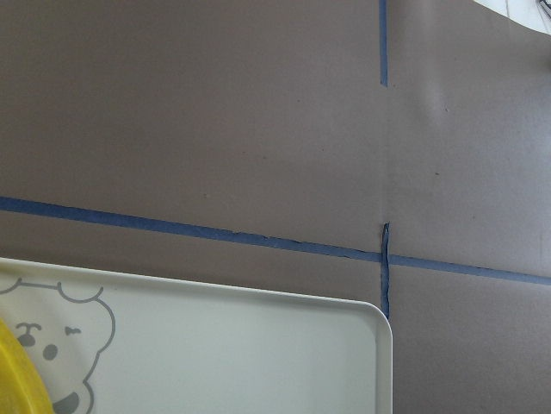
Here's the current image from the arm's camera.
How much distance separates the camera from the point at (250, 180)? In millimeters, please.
376 millimeters
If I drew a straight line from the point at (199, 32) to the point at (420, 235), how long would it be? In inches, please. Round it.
12 inches
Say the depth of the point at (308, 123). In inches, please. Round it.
16 inches
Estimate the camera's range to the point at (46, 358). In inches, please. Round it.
11 inches
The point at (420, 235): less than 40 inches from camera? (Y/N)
Y
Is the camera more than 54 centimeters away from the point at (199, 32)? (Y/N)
N
